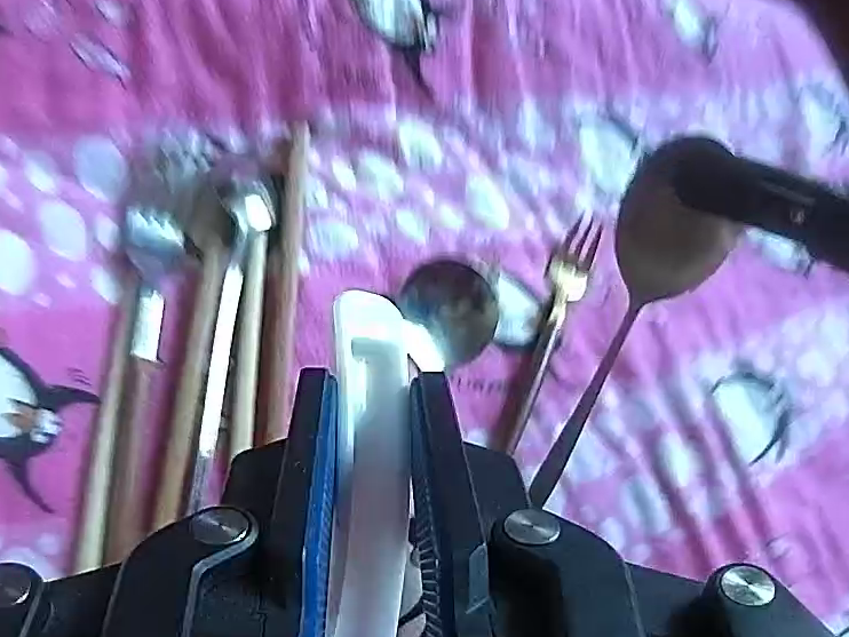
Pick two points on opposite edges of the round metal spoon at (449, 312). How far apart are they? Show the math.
Real span ~ 4.3 cm
Edges: (436, 258), (463, 365)
Span in pixels = sqrt((463 - 436)**2 + (365 - 258)**2) = 110 px
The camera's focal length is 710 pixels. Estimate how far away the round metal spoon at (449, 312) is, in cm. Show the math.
Distance = focal length * real span / span in pixels = 710 * 4.3 / 110 = 27.8 cm
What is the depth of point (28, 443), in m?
0.192
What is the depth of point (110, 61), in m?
0.240
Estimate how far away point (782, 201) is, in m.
0.153
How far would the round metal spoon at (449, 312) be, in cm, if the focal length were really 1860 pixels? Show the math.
Distance = focal length * real span / span in pixels = 1860 * 4.3 / 110 = 72.7 cm
